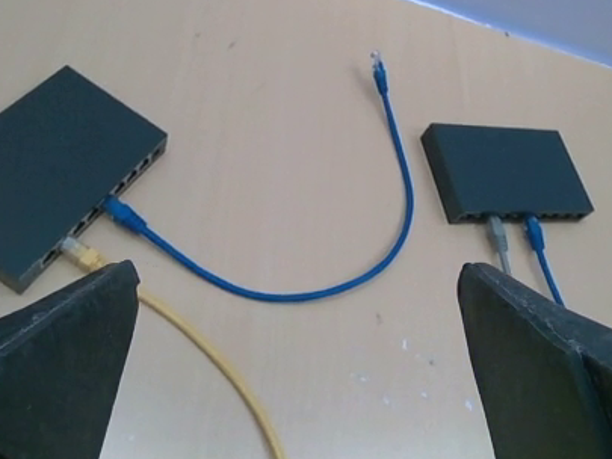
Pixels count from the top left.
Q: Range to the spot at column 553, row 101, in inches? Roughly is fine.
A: 27 inches
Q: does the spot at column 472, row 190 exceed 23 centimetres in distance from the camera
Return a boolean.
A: true
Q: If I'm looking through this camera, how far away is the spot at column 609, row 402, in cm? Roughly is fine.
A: 7 centimetres
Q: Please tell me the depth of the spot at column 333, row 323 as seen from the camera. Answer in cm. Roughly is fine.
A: 45 centimetres
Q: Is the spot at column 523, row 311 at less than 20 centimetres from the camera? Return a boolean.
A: true
